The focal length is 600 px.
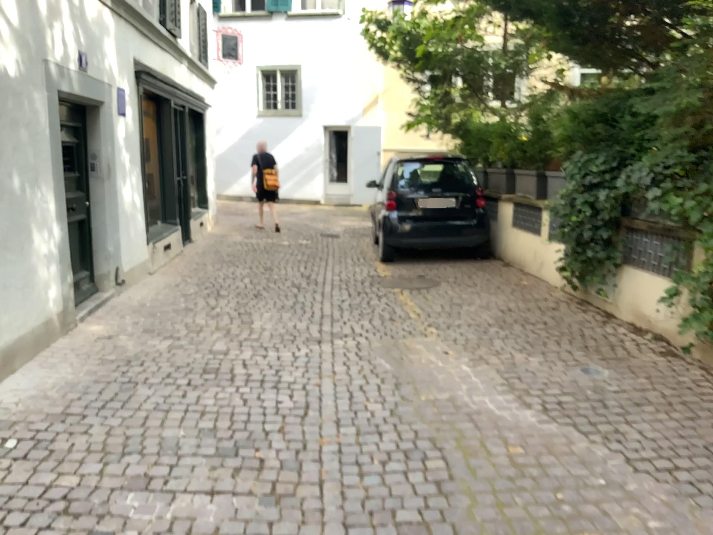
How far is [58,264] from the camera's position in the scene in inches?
182

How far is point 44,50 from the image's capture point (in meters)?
4.44

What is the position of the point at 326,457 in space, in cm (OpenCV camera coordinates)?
(-12, 93, 294)

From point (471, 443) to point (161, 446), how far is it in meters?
1.55

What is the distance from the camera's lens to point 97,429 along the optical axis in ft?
10.2

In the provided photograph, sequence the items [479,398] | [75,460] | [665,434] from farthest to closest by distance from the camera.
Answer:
1. [479,398]
2. [665,434]
3. [75,460]

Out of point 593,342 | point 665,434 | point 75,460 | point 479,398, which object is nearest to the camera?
point 75,460

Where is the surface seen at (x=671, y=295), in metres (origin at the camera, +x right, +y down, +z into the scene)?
(2.43, 0.21, 4.54)

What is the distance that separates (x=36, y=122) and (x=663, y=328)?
5068 millimetres

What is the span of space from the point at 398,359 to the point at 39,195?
2.84 m

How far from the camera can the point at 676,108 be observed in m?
4.12

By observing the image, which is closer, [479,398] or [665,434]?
[665,434]

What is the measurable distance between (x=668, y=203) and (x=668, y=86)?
855 millimetres

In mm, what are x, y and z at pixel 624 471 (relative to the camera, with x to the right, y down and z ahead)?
(1268, 942, 2779)

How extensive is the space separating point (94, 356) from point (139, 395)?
2.86 ft

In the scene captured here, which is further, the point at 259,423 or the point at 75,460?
the point at 259,423

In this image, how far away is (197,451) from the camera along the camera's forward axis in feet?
9.64

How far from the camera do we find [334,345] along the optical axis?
4.72 m

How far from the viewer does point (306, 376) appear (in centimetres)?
404

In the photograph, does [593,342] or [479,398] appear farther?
[593,342]

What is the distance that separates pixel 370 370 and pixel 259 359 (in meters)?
0.83

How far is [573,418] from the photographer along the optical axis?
3.33m

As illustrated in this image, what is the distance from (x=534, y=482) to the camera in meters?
2.68
